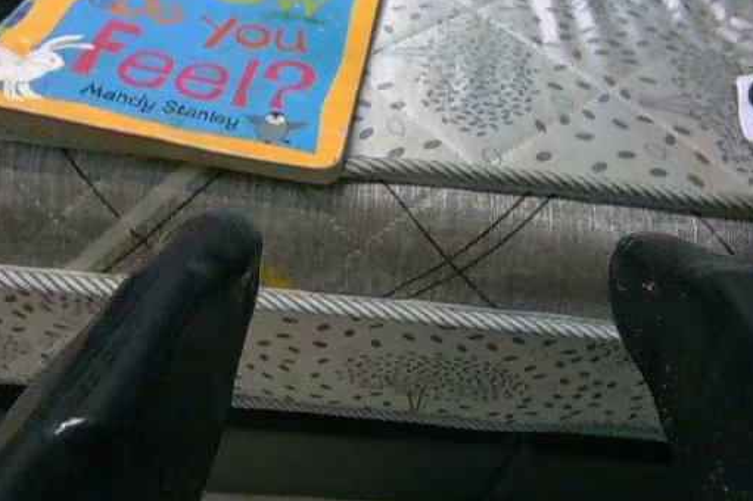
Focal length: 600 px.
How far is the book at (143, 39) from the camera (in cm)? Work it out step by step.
Actual span ~ 16.3 cm
Edge pixels: (13, 11), (357, 87)
Apparent span = sqrt((357 - 13)**2 + (87 - 11)**2) = 352 px
Distance = focal length * actual span / apparent span = 600 * 16.3 / 352 = 27.8 cm
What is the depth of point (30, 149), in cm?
25.8
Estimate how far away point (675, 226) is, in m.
0.265
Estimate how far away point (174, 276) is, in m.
0.074
